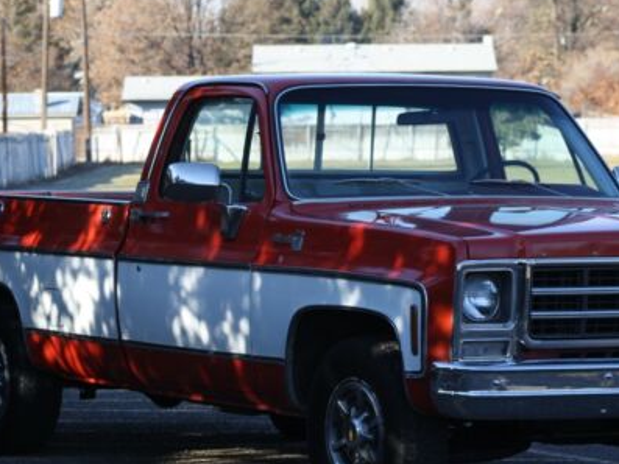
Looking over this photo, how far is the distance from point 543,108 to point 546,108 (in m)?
0.02

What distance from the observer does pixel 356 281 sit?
27.5 feet

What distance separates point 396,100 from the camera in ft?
32.8

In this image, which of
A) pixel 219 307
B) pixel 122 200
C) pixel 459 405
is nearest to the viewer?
pixel 459 405

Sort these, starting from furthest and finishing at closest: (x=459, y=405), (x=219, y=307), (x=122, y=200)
(x=122, y=200) → (x=219, y=307) → (x=459, y=405)

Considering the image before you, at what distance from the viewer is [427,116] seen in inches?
396

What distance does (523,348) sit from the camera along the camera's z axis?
26.5 ft

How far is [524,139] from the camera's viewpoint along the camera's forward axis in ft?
33.8

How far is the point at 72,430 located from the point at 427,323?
4.67 meters

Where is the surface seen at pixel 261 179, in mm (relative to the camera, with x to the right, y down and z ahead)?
(-233, -252, 9540)

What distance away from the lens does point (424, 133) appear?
33.0ft

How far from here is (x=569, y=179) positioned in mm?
10076

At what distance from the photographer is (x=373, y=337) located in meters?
8.52

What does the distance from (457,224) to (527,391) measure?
83cm

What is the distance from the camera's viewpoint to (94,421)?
41.5ft

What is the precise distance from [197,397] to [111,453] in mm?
1590

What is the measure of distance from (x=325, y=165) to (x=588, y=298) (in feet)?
6.22

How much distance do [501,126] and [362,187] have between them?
1053 mm

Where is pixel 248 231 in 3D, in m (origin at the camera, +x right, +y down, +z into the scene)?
(-0.29, 0.00, 9.30)

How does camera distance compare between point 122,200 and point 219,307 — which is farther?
point 122,200

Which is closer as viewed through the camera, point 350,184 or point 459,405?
point 459,405

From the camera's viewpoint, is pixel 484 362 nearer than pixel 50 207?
Yes

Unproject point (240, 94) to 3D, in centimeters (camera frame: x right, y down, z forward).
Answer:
(-34, -69, 989)
